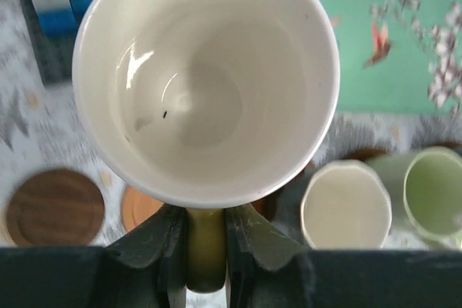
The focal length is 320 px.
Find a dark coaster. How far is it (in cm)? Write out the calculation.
Location: (54, 207)
Edges: (6, 207), (103, 206)
Span in the image = sqrt((103 - 6)^2 + (207 - 206)^2) = 97 px
True span ≈ 8.9 cm
Distance from the camera = focal length * true span / span in the image = 320 * 8.9 / 97 = 29.4 cm
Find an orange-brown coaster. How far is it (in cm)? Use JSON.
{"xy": [138, 208], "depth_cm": 33.3}
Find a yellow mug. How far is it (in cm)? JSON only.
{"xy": [205, 80], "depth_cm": 13.9}
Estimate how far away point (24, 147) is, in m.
0.32
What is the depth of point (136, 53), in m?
0.12
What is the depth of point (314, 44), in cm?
10.2
